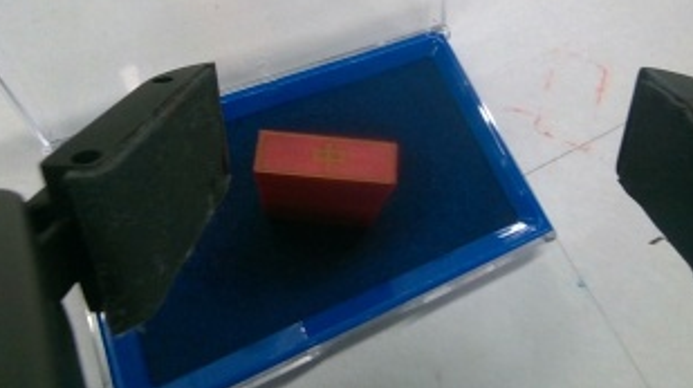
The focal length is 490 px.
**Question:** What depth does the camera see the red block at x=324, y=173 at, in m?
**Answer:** 0.126

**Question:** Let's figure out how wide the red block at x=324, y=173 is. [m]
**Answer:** 0.036

